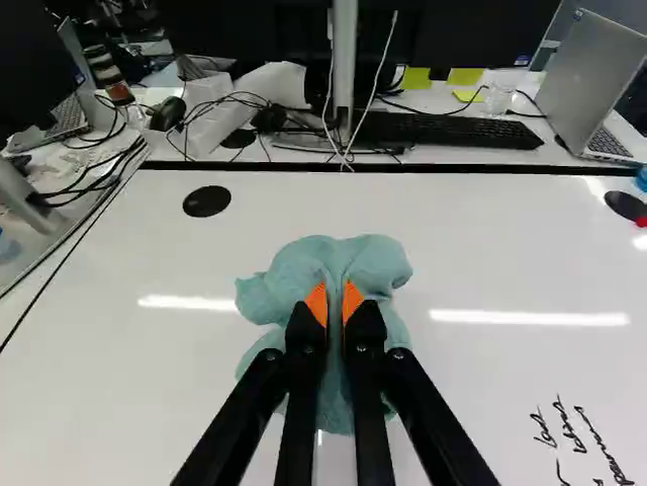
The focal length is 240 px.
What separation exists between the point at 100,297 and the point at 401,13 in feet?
2.27

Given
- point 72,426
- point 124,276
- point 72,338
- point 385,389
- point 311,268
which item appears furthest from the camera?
point 124,276

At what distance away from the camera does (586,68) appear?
0.51 metres

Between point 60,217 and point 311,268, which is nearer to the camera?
point 311,268

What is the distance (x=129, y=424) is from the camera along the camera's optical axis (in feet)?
0.83

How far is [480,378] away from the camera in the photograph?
0.28m

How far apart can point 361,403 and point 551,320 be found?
367mm

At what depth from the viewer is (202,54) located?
483 mm

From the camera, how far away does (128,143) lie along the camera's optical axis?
66.9cm

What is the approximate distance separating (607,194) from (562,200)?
0.361 feet

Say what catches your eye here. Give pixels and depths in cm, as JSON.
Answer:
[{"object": "round black disc", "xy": [207, 201], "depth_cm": 46.3}, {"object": "green towel", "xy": [303, 265], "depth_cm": 20.5}, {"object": "laptop", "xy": [596, 81], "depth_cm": 48.0}, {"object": "black keyboard", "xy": [449, 130], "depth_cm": 55.9}]

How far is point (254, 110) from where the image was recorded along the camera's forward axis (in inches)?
24.60

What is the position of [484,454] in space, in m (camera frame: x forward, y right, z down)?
(0.241, 0.156, 0.205)

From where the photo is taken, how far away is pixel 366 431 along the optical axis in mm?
90

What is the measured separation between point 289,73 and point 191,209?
39.9 centimetres

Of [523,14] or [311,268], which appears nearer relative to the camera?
[311,268]

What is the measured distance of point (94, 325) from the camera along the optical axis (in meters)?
0.32

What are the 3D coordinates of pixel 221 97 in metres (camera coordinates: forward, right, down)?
(0.596, -0.273, -0.385)
